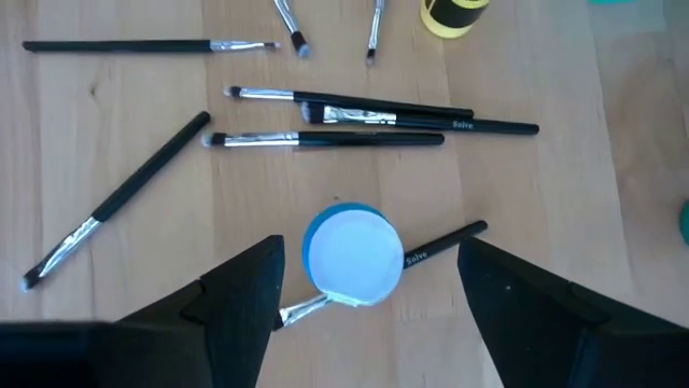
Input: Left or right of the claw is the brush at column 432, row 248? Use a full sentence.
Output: The brush at column 432, row 248 is positioned to the gripper's right.
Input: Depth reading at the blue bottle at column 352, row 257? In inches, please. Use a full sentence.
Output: As far as I can tell, the blue bottle at column 352, row 257 is 4 in from the camera.
